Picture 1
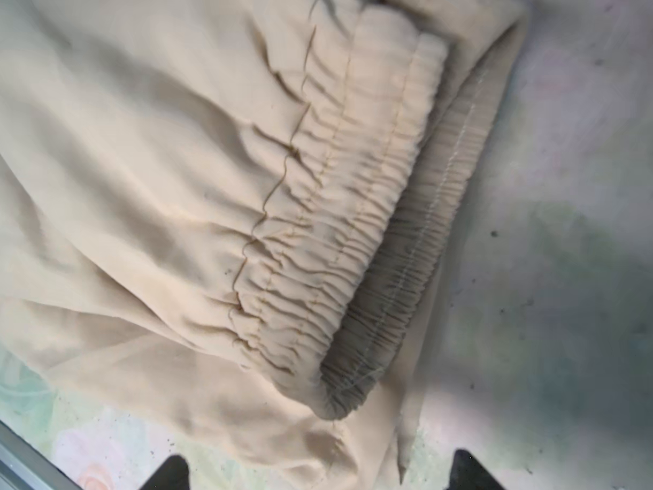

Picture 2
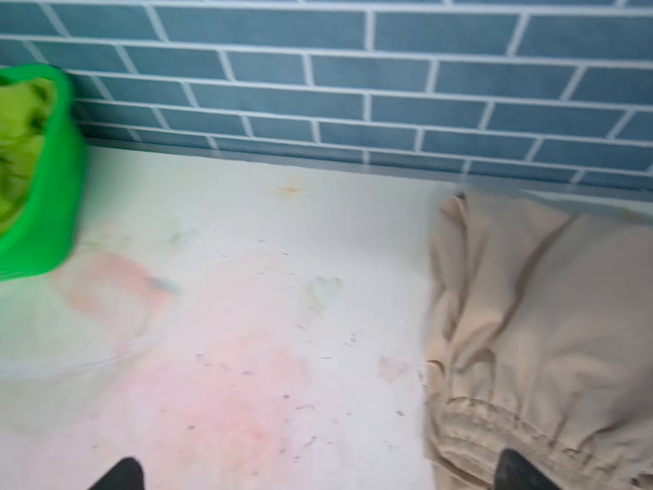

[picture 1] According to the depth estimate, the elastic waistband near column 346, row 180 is 4.8 inches from the camera.
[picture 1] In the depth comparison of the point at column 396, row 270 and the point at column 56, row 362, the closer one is the point at column 396, row 270.
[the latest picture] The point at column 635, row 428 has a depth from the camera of 10.2 inches.
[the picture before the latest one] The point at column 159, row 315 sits 5.8 inches from the camera.
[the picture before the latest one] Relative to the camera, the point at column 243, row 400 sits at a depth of 6.1 inches.
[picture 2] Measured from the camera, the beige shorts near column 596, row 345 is 11.7 inches away.
